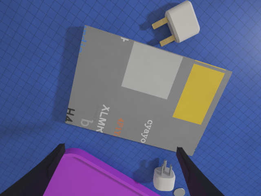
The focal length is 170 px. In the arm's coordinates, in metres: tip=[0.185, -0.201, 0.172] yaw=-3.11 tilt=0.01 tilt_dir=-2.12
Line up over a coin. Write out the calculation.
Coin: at (179, 191)
Where the gripper would land: (123, 112)
Error right in the image ≈ 0.097 m
Error up in the image ≈ -0.148 m
Image right, in the arm's axes = (cos(yaw), sin(yaw)) = (cos(-3.11), sin(-3.11)) = (-1.000, -0.032)
Image up, in the arm's axes = (-sin(yaw), cos(yaw)) = (0.032, -1.000)
Move = error right × image right + error up × image up = 0.097 × (-1.000, -0.032) + (-0.148) × (0.032, -1.000) = (-0.102, 0.145) m
Goal = tip + move = (0.185, -0.201) + (-0.102, 0.145) = (0.083, -0.056) m
Distance to move = √((-0.102)² + 0.145²) = 0.177 m
Lined up to begin with (within 0.02 m)? 0.177 ≥ 0.02, so no
